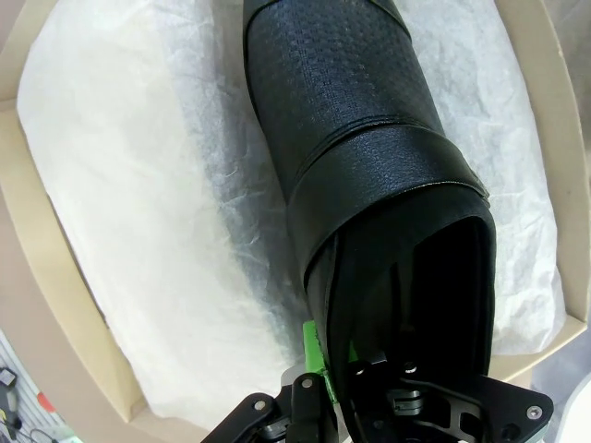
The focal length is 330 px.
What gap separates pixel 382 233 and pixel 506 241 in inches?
4.80

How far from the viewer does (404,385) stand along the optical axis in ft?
0.31

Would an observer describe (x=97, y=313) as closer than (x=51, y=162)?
No

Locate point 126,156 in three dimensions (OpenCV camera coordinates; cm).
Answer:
(-10.7, -5.0, 18.0)

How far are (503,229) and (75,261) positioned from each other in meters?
0.34

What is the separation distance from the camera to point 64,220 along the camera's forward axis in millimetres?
235

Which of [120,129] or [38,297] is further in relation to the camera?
[38,297]

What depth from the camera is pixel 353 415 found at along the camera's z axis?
87 mm

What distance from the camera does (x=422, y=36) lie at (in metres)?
0.15

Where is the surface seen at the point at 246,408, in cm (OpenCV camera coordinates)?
(-1.8, 5.5, 9.8)

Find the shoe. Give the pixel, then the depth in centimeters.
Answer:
[351,120], 9.6 centimeters

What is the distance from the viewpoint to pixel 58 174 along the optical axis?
21.5cm

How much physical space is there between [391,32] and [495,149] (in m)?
0.10

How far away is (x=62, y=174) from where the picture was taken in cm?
21.4

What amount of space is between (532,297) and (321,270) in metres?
0.15

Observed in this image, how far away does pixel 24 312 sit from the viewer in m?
0.29

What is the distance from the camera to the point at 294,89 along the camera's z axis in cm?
10.7

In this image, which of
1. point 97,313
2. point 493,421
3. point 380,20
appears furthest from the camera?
point 97,313
